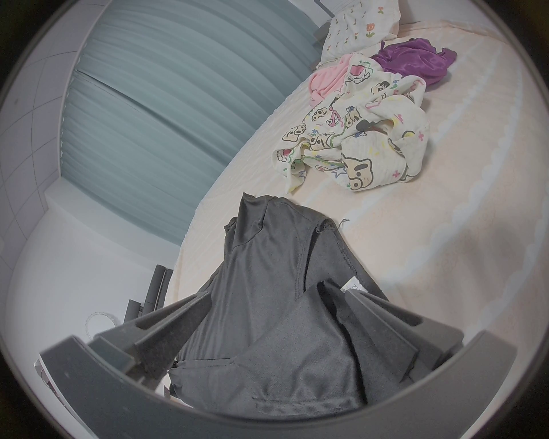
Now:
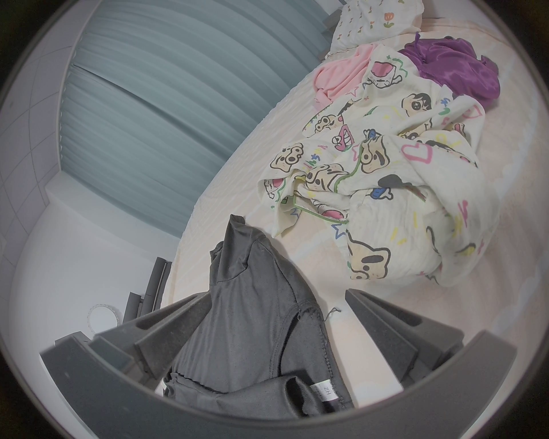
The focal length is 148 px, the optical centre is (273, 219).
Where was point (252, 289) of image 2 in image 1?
[269, 240]
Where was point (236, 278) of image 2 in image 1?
[252, 239]
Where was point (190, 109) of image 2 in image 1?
[192, 118]
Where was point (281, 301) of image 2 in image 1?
[299, 230]
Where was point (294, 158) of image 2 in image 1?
[300, 131]
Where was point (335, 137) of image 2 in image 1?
[328, 120]
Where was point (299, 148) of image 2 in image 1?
[303, 126]
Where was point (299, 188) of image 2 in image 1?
[305, 152]
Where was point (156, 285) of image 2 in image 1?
[156, 293]
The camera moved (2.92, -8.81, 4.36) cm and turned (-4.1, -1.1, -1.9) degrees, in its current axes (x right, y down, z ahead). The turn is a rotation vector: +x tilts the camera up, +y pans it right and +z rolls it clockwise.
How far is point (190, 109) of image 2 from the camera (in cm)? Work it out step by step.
In image 1: (192, 118)
Lens distortion: too large to triangulate
Depth by eye ≈ 105.1 cm
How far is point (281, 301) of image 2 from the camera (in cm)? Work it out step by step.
In image 1: (299, 230)
Lens distortion: too large to triangulate
Depth by eye ≈ 15.0 cm
